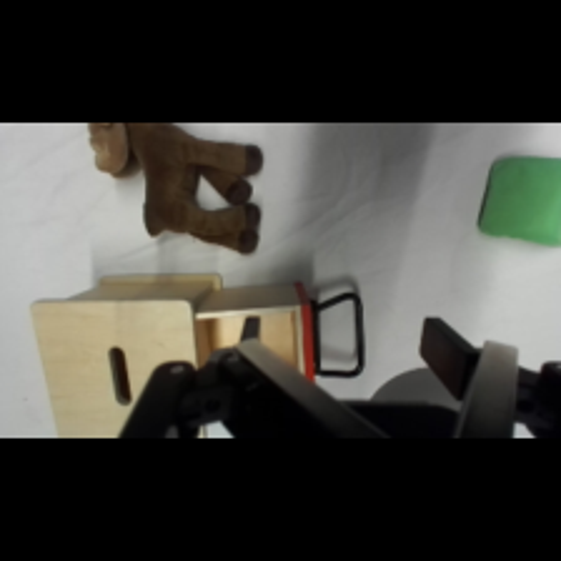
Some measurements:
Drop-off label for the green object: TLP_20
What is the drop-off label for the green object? The drop-off label for the green object is TLP_20.
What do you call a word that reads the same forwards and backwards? A palindrome.
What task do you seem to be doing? Probably handling something at the open drawer.
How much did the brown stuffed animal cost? I can't tell its price from the photo.
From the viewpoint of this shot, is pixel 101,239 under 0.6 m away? yes
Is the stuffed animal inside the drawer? No, it's outside the drawer.
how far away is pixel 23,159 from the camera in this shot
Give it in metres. about 0.352 m
